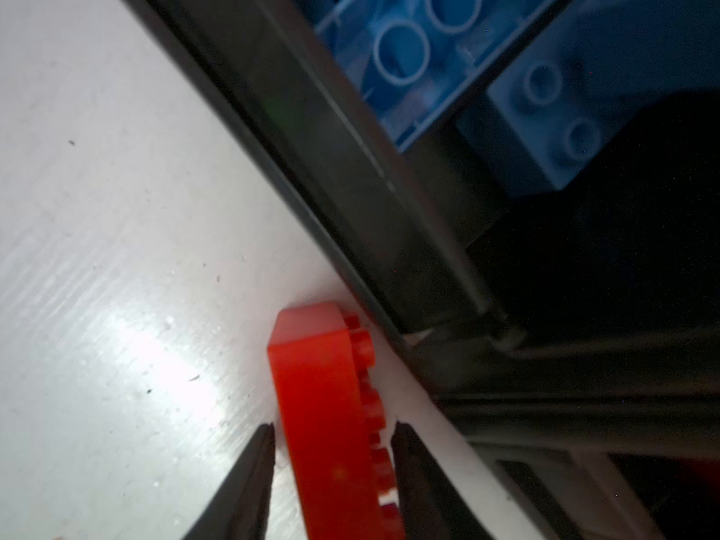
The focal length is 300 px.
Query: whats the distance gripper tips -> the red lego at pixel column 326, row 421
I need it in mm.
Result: From the fingertips, the distance to the red lego at pixel column 326, row 421 comes to 29 millimeters.
